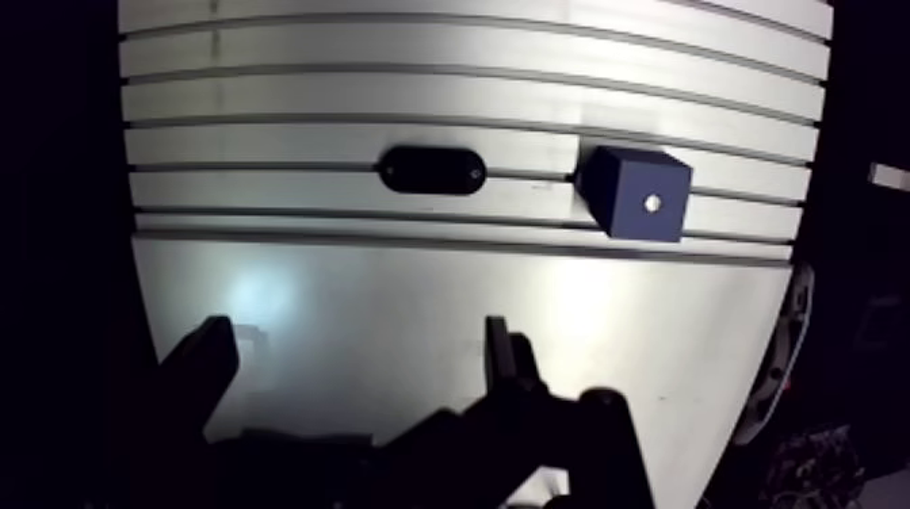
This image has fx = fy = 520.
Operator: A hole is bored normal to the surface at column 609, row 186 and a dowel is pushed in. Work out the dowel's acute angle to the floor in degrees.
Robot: 11°
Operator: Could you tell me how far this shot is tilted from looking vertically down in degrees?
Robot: 21°
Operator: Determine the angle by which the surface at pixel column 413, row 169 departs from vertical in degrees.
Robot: 75°
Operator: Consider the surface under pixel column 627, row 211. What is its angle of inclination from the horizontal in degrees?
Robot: 1°
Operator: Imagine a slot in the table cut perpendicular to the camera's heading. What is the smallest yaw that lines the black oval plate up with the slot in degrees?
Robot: 4°
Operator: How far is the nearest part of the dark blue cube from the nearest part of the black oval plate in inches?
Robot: 3.7 in
